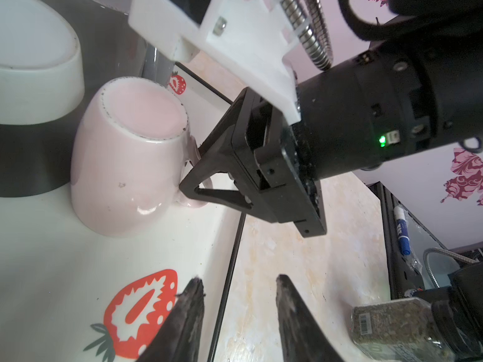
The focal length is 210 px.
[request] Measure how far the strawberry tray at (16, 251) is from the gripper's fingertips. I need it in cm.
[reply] 15.5
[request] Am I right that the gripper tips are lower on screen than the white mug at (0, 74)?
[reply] yes
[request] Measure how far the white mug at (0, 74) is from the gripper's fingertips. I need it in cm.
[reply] 14.1
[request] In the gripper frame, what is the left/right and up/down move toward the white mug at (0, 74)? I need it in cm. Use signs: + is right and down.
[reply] -10.6, -8.2
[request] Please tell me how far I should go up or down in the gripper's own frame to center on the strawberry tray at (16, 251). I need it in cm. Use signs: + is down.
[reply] 2.1
